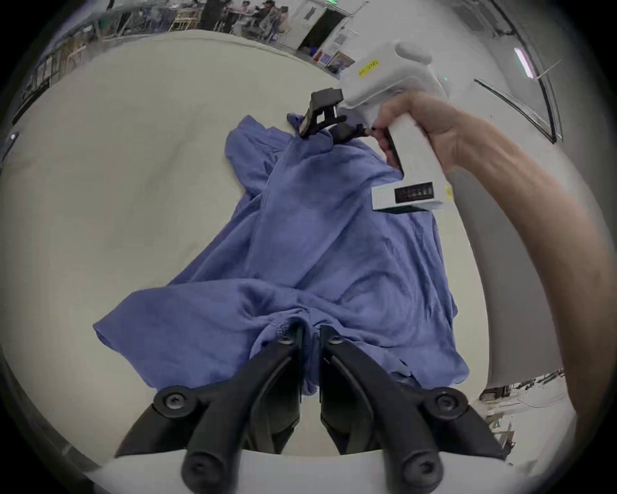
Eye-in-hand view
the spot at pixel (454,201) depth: 85.8 cm
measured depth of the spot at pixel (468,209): 75.8 cm
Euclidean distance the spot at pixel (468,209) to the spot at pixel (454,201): 12.1 cm
